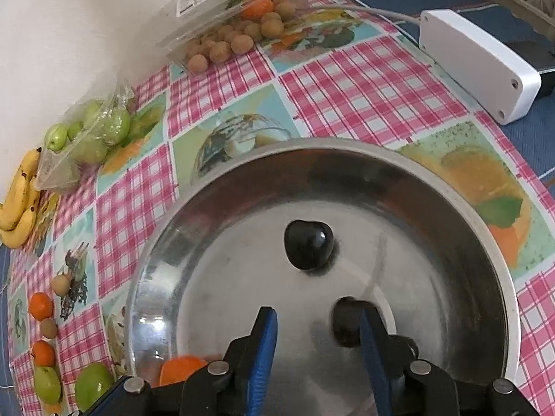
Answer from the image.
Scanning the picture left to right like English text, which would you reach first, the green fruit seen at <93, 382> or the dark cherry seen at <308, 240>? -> the green fruit
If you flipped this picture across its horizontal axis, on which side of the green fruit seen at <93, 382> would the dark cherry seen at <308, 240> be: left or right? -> right
